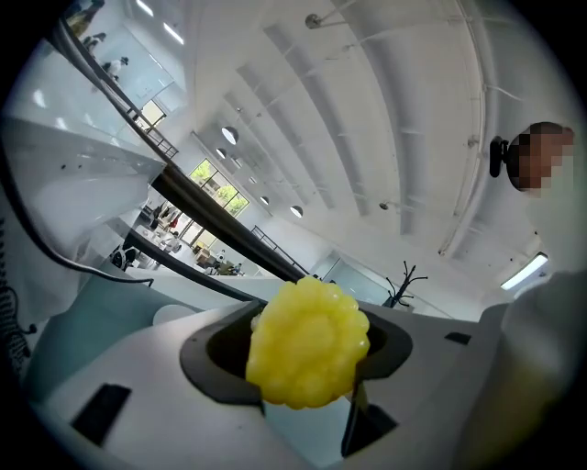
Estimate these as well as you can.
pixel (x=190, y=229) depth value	21 ft
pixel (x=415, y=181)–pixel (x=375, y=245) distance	8 ft
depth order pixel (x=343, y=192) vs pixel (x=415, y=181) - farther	Pixel (x=343, y=192)
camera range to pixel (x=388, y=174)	8 ft
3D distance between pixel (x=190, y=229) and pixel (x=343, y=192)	24 ft
